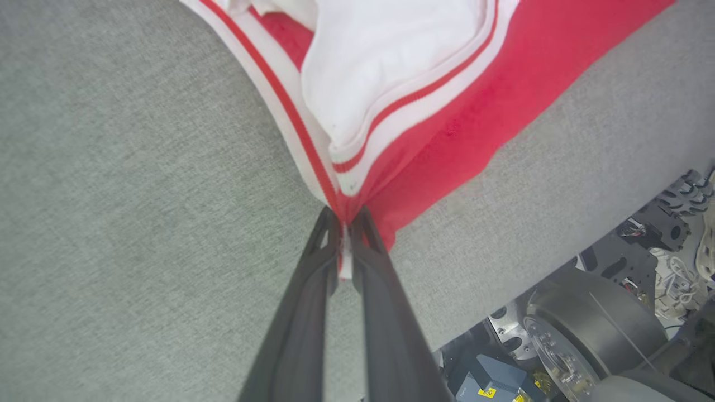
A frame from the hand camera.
The camera sees the spot at pixel (194, 316) at a depth of 144 mm.
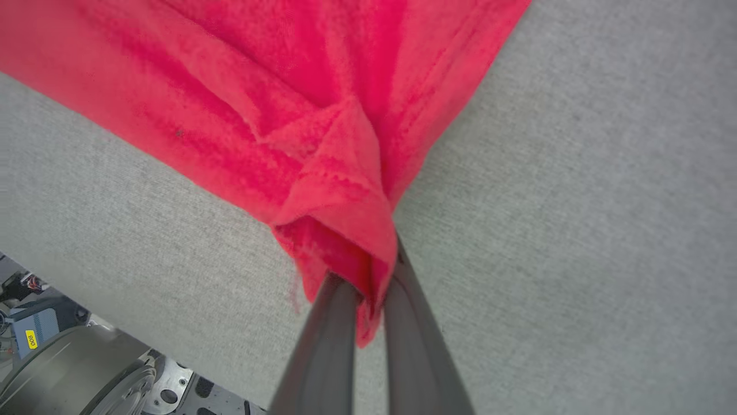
The camera sees the spot at pixel (574, 191) at a depth of 123 mm.
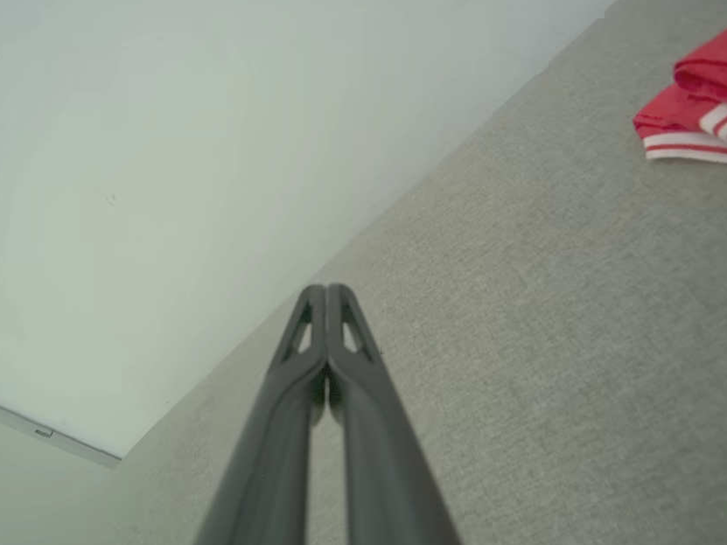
The camera sees the spot at pixel (648, 103) at a depth of 241 mm.
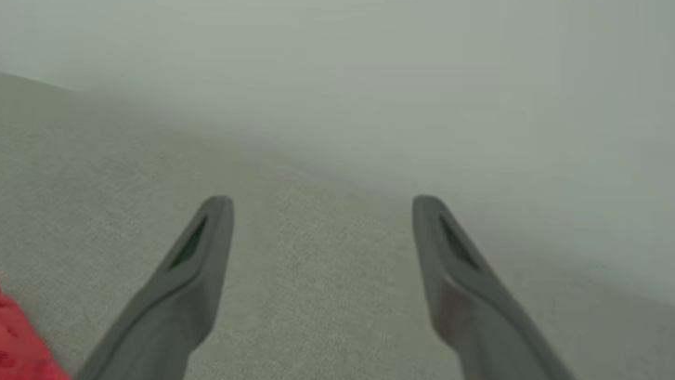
The camera sees the spot at pixel (574, 180) at a depth of 588 mm.
